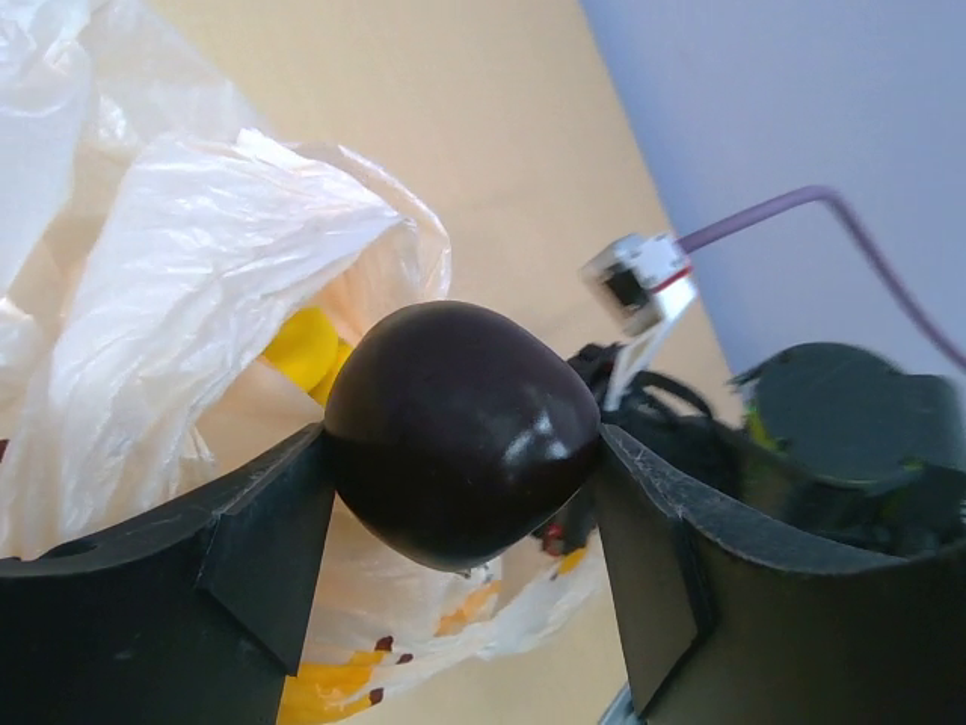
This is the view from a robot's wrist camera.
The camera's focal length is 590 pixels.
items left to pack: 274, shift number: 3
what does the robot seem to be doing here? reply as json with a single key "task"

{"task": "moving a held item into or out of a plastic bag"}

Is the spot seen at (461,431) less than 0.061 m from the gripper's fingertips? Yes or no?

Yes

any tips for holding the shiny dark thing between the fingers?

grip gently but firmly, it's smooth and may slip

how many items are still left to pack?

there are 274 items left to pack.

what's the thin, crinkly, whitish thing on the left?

a plastic bag

